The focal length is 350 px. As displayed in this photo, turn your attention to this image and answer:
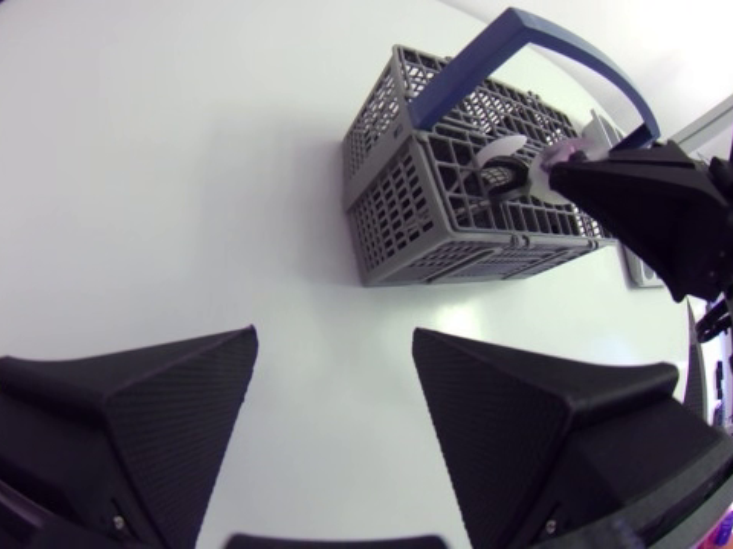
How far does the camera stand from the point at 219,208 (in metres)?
0.243

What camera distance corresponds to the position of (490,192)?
0.184 meters

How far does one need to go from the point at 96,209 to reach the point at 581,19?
0.987m

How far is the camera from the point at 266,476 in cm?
20.5

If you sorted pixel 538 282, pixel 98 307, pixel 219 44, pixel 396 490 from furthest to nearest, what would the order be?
1. pixel 538 282
2. pixel 219 44
3. pixel 396 490
4. pixel 98 307

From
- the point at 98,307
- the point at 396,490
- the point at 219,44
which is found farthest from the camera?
the point at 219,44

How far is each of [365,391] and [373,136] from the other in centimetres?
19.1

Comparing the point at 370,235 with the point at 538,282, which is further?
the point at 538,282

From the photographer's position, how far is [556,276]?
0.391 m

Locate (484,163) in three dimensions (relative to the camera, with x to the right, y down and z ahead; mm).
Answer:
(71, -63, 188)

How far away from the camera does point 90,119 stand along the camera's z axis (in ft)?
0.686

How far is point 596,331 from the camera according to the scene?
1.329 ft

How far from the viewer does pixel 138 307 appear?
0.199 meters

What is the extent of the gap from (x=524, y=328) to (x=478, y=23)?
0.622 m

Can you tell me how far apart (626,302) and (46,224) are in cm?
75.9

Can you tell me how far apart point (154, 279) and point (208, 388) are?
0.178 metres

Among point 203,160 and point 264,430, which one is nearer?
point 264,430

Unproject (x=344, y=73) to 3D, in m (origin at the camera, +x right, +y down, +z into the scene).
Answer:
(-0.021, -0.224, 0.340)

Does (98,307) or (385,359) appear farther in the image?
(385,359)

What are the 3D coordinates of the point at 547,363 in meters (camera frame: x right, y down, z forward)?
(0.033, 0.017, 0.056)

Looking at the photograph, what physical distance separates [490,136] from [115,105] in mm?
316

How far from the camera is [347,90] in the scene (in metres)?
0.333

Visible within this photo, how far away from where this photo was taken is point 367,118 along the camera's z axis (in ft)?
0.829
